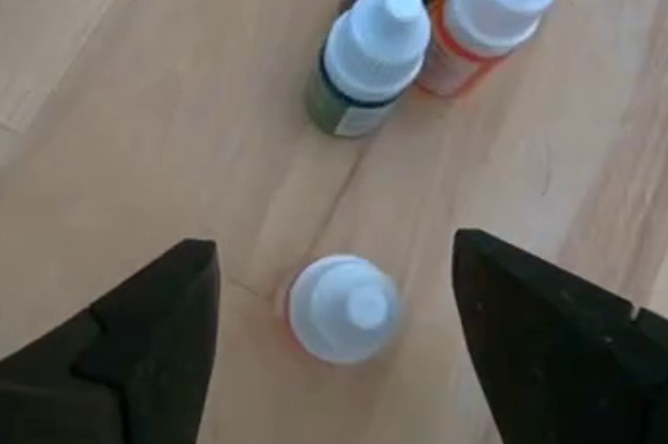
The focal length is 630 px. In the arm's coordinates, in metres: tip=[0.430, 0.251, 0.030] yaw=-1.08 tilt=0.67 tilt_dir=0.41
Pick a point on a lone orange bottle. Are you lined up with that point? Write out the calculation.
Lone orange bottle: at (337, 308)
Spot straight below the gripper: (337, 252)
Error right in the picture ≈ -0.003 m
Error up in the picture ≈ -0.010 m
Picture right, in the arm's axes = (cos(yaw), sin(yaw)) = (cos(-1.08), sin(-1.08)) = (0.471, -0.882)
Picture up, in the arm's axes = (-sin(yaw), cos(yaw)) = (0.882, 0.471)
Move = error right * picture right + error up * picture up = -0.003 * (0.471, -0.882) + (-0.010) * (0.882, 0.471) = (-0.010, -0.002) m
Goal = tip + move = (0.430, 0.251) + (-0.010, -0.002) = (0.420, 0.249) m
Distance to move = sqrt((-0.010)^2 + (-0.002)^2) = 0.010 m
Lined up (within 0.02 m)? 0.010 < 0.02, so yes
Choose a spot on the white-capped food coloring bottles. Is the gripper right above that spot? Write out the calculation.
White-capped food coloring bottles: at (419, 6)
Spot straight below the gripper: (337, 252)
Error right in the picture ≈ 0.011 m
Error up in the picture ≈ 0.037 m
Picture right, in the arm's axes = (cos(yaw), sin(yaw)) = (cos(-1.08), sin(-1.08)) = (0.471, -0.882)
Picture up, in the arm's axes = (-sin(yaw), cos(yaw)) = (0.882, 0.471)
Move = error right * picture right + error up * picture up = 0.011 * (0.471, -0.882) + 0.037 * (0.882, 0.471) = (0.038, 0.008) m
Goal = tip + move = (0.430, 0.251) + (0.038, 0.008) = (0.468, 0.259) m
Distance to move = sqrt(0.038^2 + 0.008^2) = 0.039 m
Lined up (within 0.02 m)? 0.039 >= 0.02, so no
